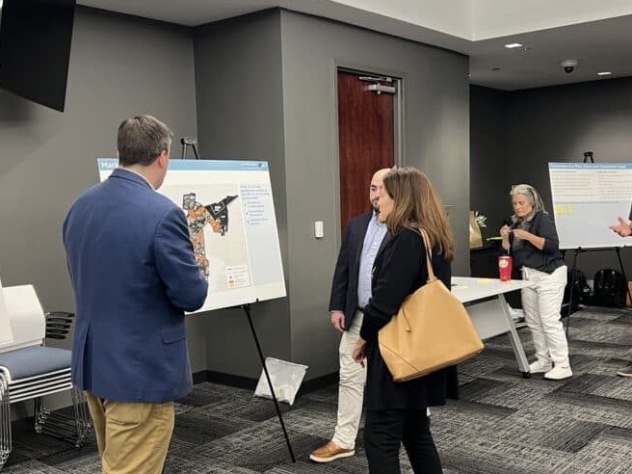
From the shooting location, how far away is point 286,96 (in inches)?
180

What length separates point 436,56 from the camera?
6.09m

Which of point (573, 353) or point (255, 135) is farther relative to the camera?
point (573, 353)

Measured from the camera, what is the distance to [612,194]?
6.32 metres

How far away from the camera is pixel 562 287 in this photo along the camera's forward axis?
4.70 m

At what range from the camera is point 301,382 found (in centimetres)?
444

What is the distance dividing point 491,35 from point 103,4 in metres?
3.11

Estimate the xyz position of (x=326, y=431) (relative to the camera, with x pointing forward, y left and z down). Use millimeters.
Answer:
(3848, -54, 1046)

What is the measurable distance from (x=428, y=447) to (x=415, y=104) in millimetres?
3877

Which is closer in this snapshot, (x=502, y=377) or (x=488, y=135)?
(x=502, y=377)

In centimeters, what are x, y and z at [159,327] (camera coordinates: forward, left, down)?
(209, 46, 26)

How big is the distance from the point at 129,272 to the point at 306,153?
284 centimetres

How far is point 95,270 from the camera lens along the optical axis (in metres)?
2.05

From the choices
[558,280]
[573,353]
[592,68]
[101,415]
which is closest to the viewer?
[101,415]

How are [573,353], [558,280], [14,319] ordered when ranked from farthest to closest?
[573,353] → [558,280] → [14,319]

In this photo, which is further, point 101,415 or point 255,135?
point 255,135

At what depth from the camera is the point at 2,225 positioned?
3.96 meters

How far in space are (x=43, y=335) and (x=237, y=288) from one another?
1189 mm

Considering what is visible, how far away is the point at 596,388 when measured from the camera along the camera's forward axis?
4541 mm

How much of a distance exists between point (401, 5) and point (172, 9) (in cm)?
162

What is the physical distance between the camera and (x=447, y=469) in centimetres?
326

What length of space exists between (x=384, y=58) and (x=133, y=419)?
403cm

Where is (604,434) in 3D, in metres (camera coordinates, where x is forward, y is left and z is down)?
(3.68, -1.48, 1.02)
